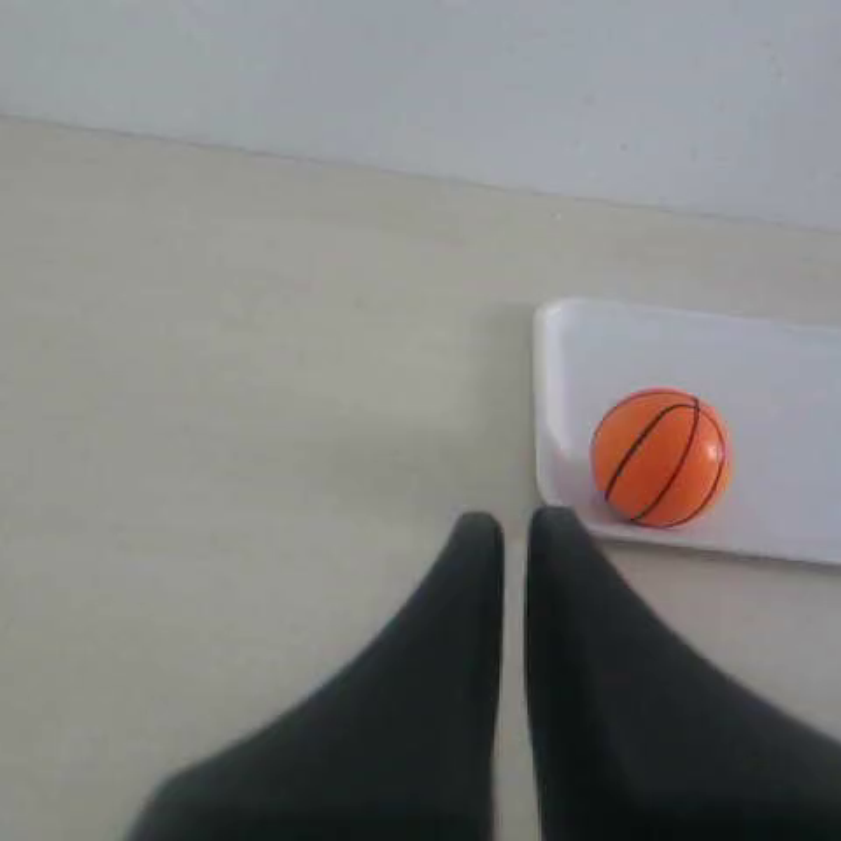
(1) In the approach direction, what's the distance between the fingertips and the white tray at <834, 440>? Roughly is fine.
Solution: around 310 mm
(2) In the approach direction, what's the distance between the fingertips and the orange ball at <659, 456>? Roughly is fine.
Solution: around 210 mm
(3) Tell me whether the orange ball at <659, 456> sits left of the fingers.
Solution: no
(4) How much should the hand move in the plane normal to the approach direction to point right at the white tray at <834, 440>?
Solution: 164 mm right, 115 mm down
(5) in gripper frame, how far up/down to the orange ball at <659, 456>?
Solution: 76 mm down
